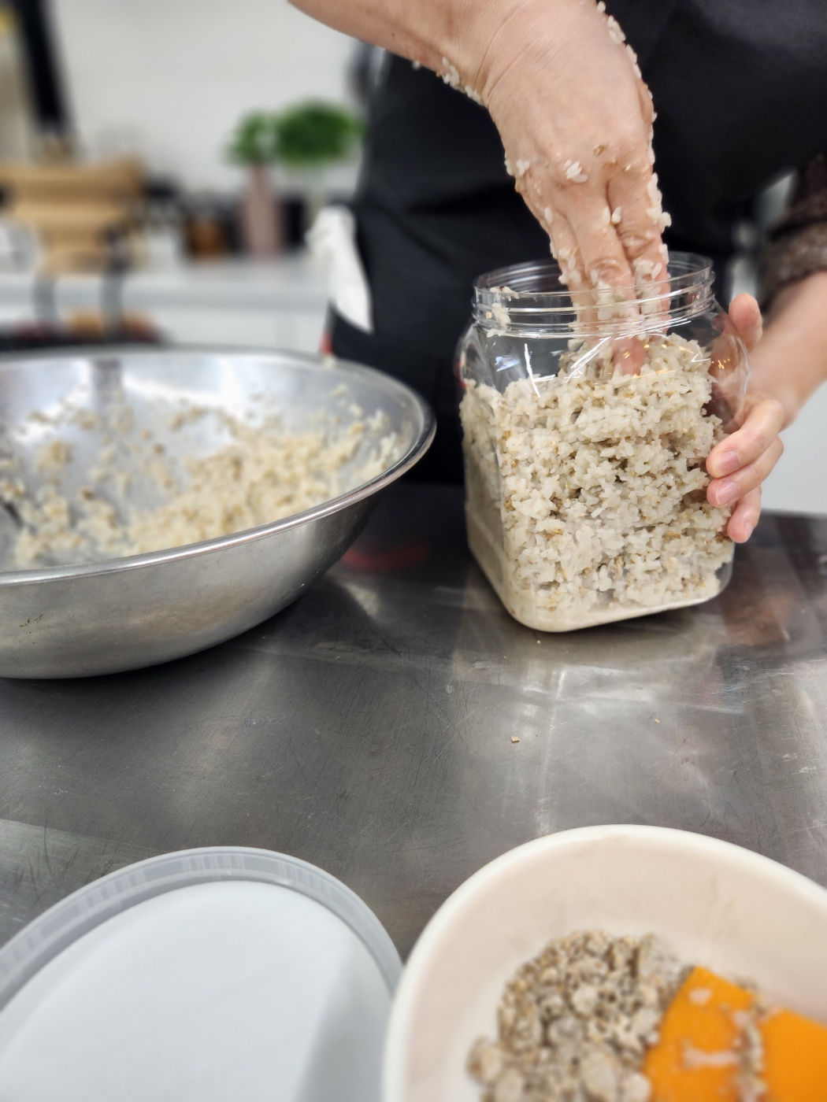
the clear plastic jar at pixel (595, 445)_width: 134 mm.
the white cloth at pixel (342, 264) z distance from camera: 819 mm.
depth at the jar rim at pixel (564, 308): 515 mm.
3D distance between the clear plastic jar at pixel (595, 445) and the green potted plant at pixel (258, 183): 1460 mm.
